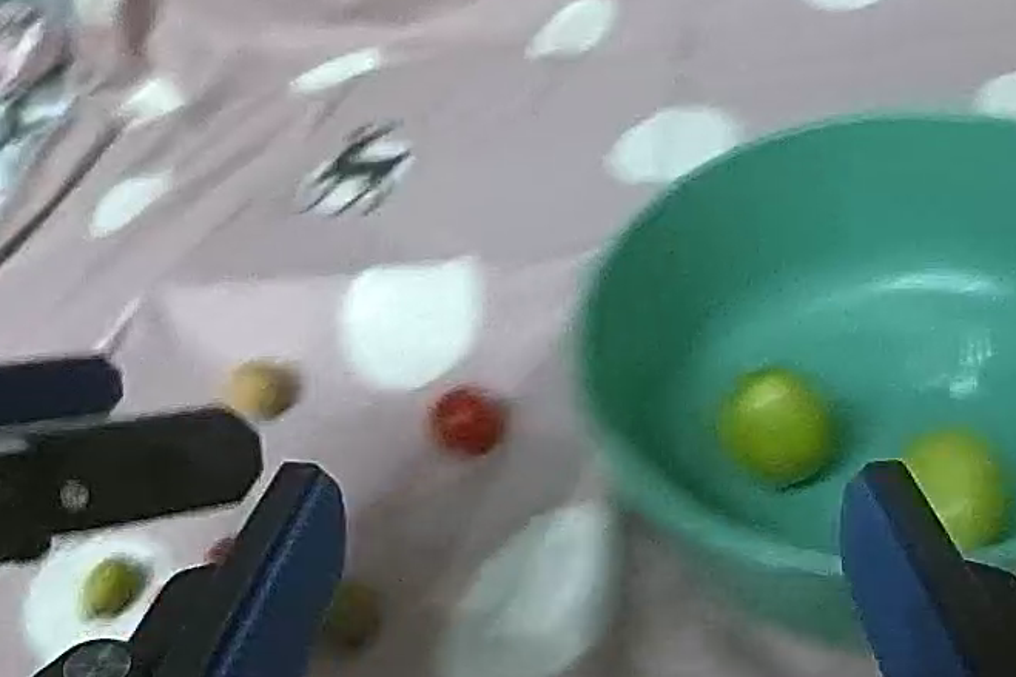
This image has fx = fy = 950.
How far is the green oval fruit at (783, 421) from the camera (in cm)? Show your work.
Real span ≈ 3.4 cm
Opposite edges: (741, 465), (815, 390)
Apparent span = √((815 - 741)² + (465 - 390)²) = 105 px
Distance = focal length · real span / apparent span = 950 · 3.4 / 105 = 30.8 cm
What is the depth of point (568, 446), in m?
0.33
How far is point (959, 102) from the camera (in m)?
0.49
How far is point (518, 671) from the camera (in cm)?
25.4
